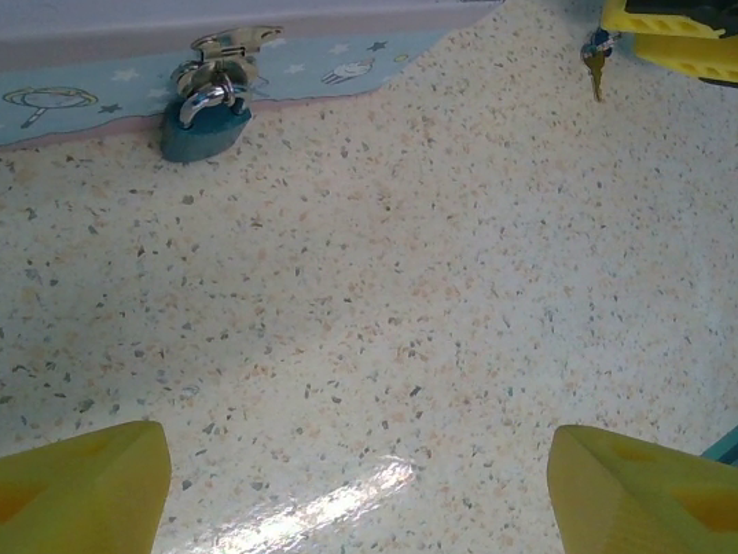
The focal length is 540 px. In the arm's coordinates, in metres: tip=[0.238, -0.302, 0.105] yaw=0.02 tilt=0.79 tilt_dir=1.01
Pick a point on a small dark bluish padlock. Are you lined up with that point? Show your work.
Small dark bluish padlock: at (205, 124)
Spot straight below the gripper: (220, 400)
Offset right in the picture ~ -0.015 m
Offset up in the picture ~ 0.081 m
Picture right, in the arm's axes = (cos(yaw), sin(yaw)) = (cos(0.02), sin(0.02)) = (1.000, 0.020)
Picture up, in the arm's axes = (-sin(yaw), cos(yaw)) = (-0.020, 1.000)
Move = offset right * picture right + offset up * picture up = -0.015 * (1.000, 0.020) + 0.081 * (-0.020, 1.000) = (-0.017, 0.081) m
Goal = tip + move = (0.238, -0.302) + (-0.017, 0.081) = (0.221, -0.221) m
Distance to move = sqrt((-0.017)**2 + 0.081**2) = 0.083 m
Lined up (within 0.02 m)? 0.083 >= 0.02, so no
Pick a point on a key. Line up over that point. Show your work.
Key: at (593, 62)
Spot straight below the gripper: (220, 400)
Offset right in the picture ~ 0.187 m
Offset up in the picture ~ 0.163 m
Picture right, in the arm's axes = (cos(yaw), sin(yaw)) = (cos(0.02), sin(0.02)) = (1.000, 0.020)
Picture up, in the arm's axes = (-sin(yaw), cos(yaw)) = (-0.020, 1.000)
Move = offset right * picture right + offset up * picture up = 0.187 * (1.000, 0.020) + 0.163 * (-0.020, 1.000) = (0.184, 0.167) m
Goal = tip + move = (0.238, -0.302) + (0.184, 0.167) = (0.422, -0.135) m
Distance to move = sqrt(0.184**2 + 0.167**2) = 0.248 m
Already lined up (within 0.02 m)? 0.248 >= 0.02, so no
